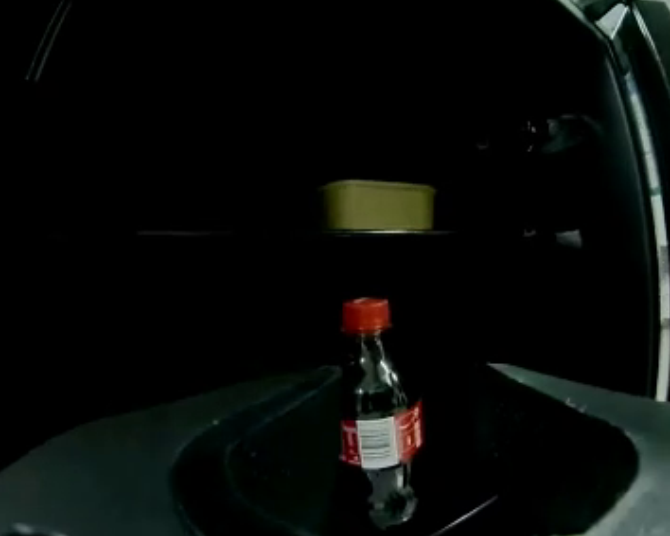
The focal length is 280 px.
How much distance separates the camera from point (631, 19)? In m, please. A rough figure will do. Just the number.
0.08
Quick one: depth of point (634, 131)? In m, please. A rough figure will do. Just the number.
0.11
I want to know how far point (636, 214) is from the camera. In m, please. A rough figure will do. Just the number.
0.12
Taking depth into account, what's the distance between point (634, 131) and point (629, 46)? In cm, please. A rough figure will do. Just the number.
7
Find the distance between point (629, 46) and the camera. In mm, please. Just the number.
94
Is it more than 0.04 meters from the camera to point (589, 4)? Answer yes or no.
yes
